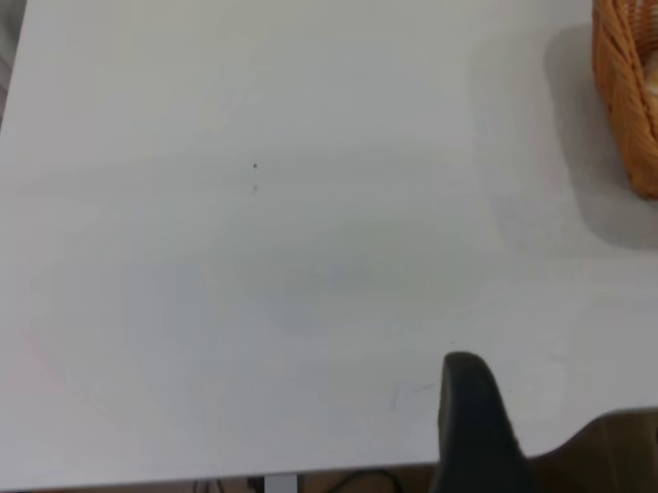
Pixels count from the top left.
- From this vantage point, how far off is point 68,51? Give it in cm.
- Roughly 55.5 centimeters from the viewpoint.
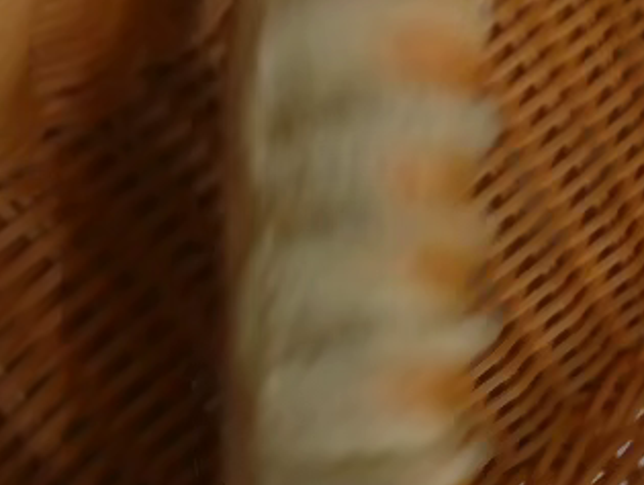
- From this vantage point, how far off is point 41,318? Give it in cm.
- Roughly 23.8 centimeters from the viewpoint.
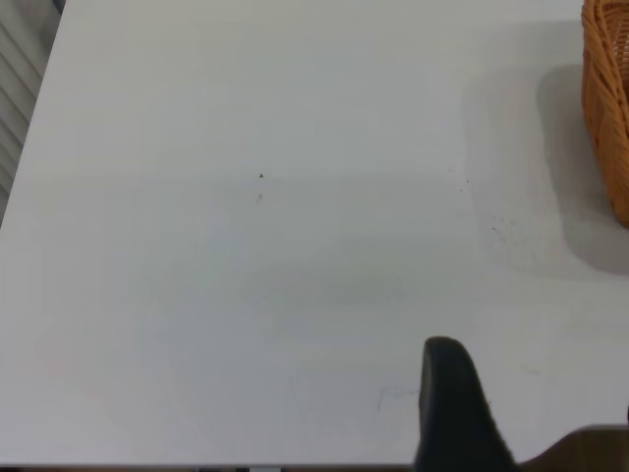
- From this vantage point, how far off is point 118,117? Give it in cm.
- Roughly 54.5 centimeters from the viewpoint.
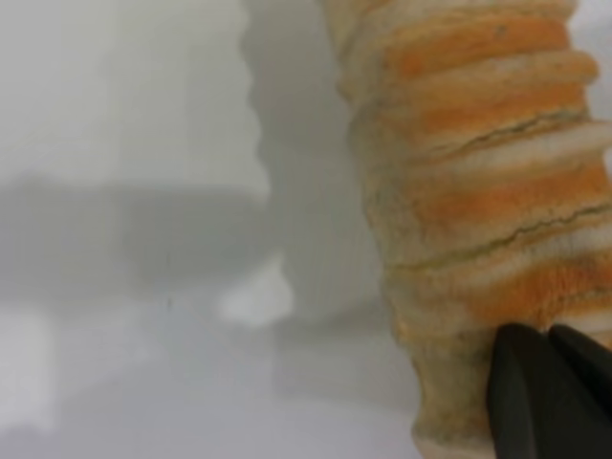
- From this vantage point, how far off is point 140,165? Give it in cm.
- Roughly 16.4 centimeters from the viewpoint.
